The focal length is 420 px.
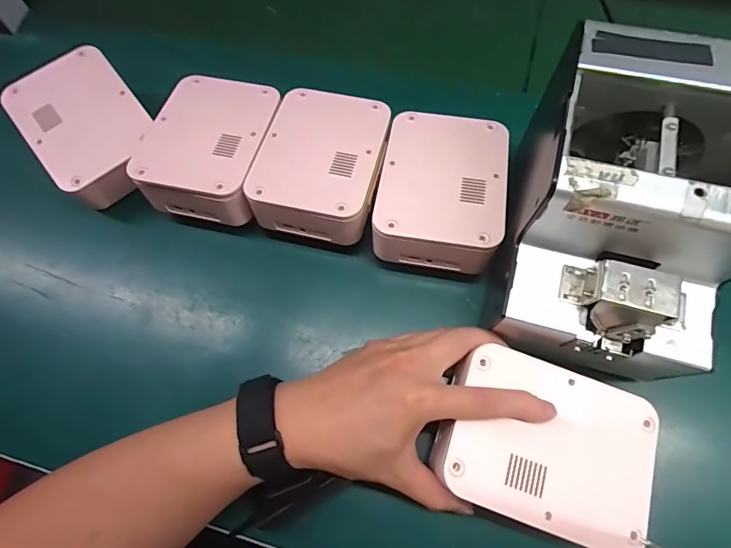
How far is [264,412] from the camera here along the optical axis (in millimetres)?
266

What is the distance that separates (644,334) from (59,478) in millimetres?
381

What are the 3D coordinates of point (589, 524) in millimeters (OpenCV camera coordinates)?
(134, 150, 256)

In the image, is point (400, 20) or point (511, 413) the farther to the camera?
point (400, 20)

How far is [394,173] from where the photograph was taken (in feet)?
1.114

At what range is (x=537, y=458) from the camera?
0.267m

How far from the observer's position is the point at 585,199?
0.744 ft

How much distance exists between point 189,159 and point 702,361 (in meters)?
0.400

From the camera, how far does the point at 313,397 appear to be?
27.4 centimetres

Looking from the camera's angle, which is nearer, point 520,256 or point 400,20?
point 520,256

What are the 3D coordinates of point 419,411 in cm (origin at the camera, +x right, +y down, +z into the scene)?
(3.2, 8.1, 25.1)

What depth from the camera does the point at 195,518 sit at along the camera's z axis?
0.274m

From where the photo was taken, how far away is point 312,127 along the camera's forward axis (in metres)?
0.362

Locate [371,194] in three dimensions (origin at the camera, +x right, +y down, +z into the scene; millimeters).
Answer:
(5, -63, 336)

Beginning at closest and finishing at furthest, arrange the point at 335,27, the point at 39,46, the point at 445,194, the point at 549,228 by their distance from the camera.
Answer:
1. the point at 549,228
2. the point at 445,194
3. the point at 39,46
4. the point at 335,27

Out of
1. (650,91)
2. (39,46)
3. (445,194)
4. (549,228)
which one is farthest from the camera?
(39,46)

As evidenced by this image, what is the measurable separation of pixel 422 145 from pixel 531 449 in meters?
0.239

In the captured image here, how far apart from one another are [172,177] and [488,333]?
286mm

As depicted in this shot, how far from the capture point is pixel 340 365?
29.1cm

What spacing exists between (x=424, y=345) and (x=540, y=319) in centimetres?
7.5

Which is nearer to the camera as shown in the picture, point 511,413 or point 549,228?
point 511,413

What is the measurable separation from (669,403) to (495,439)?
161mm

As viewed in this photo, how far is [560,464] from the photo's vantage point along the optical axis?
26.6cm
